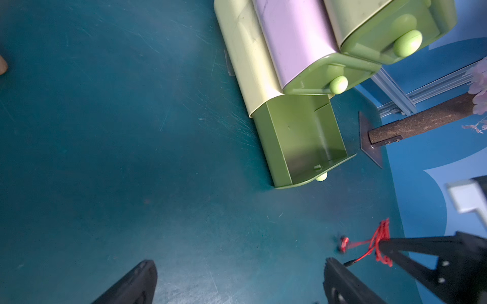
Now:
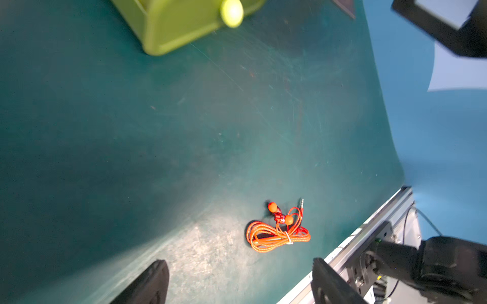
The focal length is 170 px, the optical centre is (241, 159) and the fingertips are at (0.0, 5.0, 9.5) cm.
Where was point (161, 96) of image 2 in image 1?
[273, 211]
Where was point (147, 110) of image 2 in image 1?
[265, 218]
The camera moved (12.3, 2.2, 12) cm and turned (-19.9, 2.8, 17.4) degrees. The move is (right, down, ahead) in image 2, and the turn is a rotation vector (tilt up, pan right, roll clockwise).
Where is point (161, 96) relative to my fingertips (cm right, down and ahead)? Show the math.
In image 1: (273, 211)
Lens distortion: small
With the camera's turn undone = (273, 211) rotated by (19.9, -2.8, -17.4) degrees = (268, 141)
Parallax in x = 268 - 161 = 107 px
Pixels from centre = 268 - 241 = 27 px
Depth = (focal length * move right - pixels from centre * move ahead) / parallax = (170 * 12.3 - 27 * 12) / 107 = (2091 - 324) / 107 = 1767 / 107 = 16.5 cm
Right of the camera ≈ -7.8 cm
Down from the camera ≈ -5.7 cm
From the fingertips = (right, down, depth) - fingertips = (-7.8, -5.7, 16.5) - (0.0, 5.0, 9.5) = (-7.8, -10.7, 7.0) cm
Between the fingers? no
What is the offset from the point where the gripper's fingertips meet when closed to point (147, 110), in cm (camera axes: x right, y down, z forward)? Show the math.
In image 1: (265, 218)
Lens distortion: small
With the camera's turn undone = (265, 218) rotated by (19.9, -2.8, -17.4) degrees = (263, 149)
Parallax in x = 263 - 147 = 116 px
Pixels from centre = 263 - 241 = 22 px
Depth = (focal length * move right - pixels from centre * move ahead) / parallax = (170 * 12.3 - 22 * 12) / 116 = (2091 - 264) / 116 = 1827 / 116 = 15.8 cm
Right of the camera ≈ -8.7 cm
Down from the camera ≈ -4.3 cm
From the fingertips = (right, down, depth) - fingertips = (-8.7, -4.3, 15.8) - (0.0, 5.0, 9.5) = (-8.7, -9.3, 6.3) cm
Between the fingers? no
